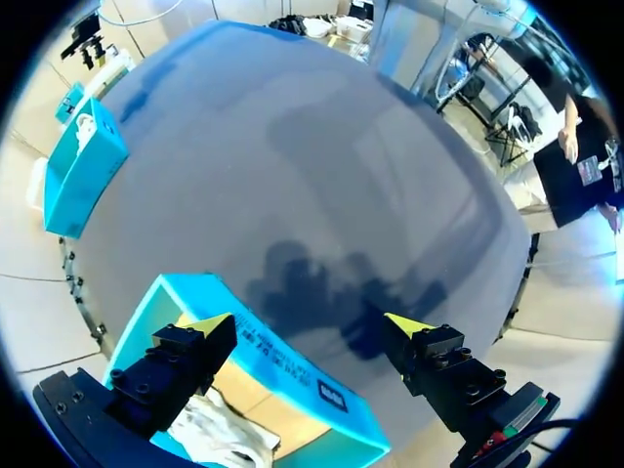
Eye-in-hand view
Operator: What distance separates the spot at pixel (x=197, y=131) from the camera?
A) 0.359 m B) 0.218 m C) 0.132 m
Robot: A
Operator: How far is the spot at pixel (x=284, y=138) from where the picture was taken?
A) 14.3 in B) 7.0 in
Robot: A
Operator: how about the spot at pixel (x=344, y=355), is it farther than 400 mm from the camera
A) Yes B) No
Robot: B
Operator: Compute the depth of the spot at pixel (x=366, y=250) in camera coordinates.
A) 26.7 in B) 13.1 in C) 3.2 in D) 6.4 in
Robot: B
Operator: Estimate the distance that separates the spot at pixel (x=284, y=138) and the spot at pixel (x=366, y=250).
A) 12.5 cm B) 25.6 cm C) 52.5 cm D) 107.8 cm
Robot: B
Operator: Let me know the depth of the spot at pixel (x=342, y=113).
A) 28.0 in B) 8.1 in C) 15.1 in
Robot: C
